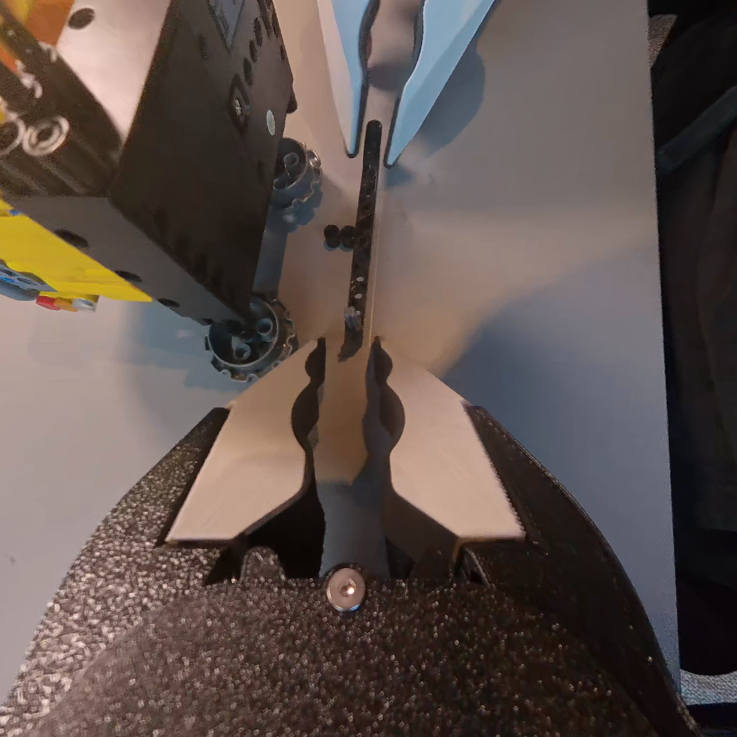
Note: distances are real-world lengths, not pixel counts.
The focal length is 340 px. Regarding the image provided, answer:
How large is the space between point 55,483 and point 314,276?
0.510 feet

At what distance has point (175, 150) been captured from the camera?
74mm

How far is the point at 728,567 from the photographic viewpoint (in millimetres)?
167

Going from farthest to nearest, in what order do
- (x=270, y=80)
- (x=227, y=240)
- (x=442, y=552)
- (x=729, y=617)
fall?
(x=729, y=617)
(x=270, y=80)
(x=227, y=240)
(x=442, y=552)

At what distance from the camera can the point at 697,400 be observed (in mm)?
147

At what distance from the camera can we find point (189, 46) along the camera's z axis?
78 mm

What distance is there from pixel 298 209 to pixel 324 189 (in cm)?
1.7

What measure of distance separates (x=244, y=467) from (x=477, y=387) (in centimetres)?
11.1

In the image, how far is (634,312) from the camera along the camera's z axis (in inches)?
6.17

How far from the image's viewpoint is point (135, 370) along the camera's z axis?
0.521 feet

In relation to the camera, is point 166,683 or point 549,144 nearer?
point 166,683

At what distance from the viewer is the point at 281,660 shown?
0.142 feet

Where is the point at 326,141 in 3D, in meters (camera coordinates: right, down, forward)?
(-0.022, -0.117, 0.176)

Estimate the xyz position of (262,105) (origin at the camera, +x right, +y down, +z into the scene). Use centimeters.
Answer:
(-3.6, -8.8, 11.4)

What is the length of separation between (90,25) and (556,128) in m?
0.19

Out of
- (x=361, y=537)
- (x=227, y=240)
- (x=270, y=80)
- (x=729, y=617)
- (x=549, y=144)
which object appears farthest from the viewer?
(x=729, y=617)

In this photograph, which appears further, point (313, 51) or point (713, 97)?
point (313, 51)

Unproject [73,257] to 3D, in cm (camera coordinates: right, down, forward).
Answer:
(-8.1, -3.0, 9.0)

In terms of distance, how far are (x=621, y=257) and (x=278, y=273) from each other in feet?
0.53

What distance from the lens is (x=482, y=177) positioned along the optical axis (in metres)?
0.17

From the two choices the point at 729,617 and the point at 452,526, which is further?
the point at 729,617

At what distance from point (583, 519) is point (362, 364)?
0.10m

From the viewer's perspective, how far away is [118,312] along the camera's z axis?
0.537 feet
